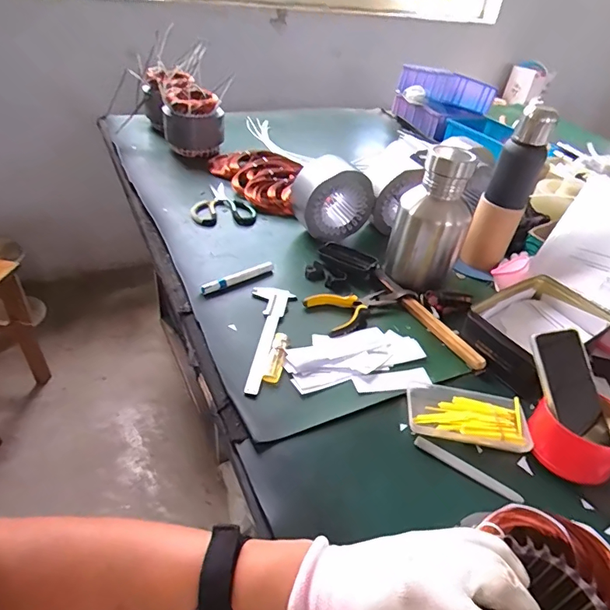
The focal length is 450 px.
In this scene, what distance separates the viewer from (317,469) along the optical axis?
0.52 meters

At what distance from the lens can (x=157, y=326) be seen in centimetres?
169.8

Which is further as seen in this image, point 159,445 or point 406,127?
point 406,127

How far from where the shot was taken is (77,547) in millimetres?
326

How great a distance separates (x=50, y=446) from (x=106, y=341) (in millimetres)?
394

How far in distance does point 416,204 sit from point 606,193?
0.36 meters

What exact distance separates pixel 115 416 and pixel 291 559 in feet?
4.10

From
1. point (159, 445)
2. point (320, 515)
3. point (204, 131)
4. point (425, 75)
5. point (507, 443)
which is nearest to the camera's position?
point (320, 515)

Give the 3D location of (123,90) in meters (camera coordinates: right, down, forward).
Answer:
(-0.481, -0.567, 1.201)

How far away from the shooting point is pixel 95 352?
1.61 meters

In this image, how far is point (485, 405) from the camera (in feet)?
1.98

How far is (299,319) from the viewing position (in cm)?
72.2

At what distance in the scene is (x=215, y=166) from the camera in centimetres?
109.8

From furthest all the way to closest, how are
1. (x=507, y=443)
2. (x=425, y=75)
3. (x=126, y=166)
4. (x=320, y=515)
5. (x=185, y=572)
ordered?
(x=425, y=75) > (x=126, y=166) > (x=507, y=443) > (x=320, y=515) > (x=185, y=572)

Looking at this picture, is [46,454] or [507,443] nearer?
[507,443]

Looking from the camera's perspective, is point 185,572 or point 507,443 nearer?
point 185,572

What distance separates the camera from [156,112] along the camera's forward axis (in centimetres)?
115.1

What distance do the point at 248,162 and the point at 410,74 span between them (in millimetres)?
794

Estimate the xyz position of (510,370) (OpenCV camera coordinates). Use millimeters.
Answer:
(296, 94, 651)

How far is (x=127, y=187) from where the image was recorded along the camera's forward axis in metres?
0.99

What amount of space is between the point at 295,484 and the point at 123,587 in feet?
0.71

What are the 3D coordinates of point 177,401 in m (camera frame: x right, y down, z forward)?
(-0.409, 0.309, 1.458)

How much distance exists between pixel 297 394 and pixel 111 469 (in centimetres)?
94.1
